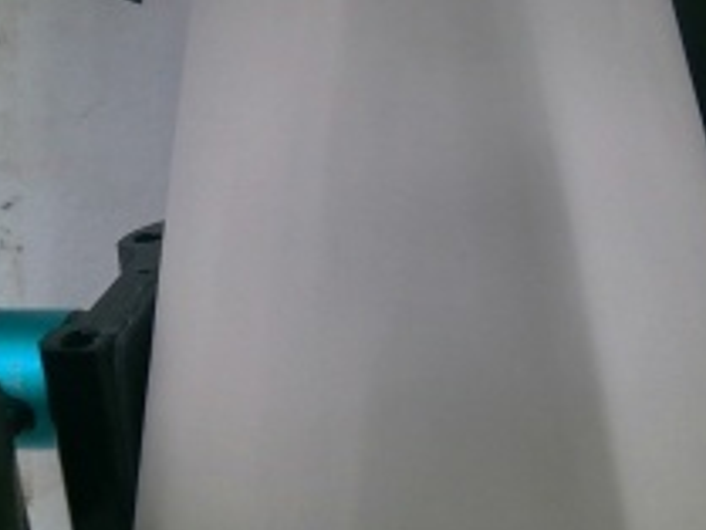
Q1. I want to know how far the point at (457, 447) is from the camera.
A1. 2.5 inches

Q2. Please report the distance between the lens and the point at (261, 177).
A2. 2.8 inches

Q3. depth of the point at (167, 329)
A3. 2.8 inches

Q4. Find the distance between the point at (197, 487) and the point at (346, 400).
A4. 0.6 inches

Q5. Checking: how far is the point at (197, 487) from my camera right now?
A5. 2.5 inches

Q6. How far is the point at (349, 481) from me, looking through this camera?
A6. 2.5 inches

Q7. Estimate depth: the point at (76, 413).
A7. 2.9 inches

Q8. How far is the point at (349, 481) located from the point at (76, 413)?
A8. 1.2 inches

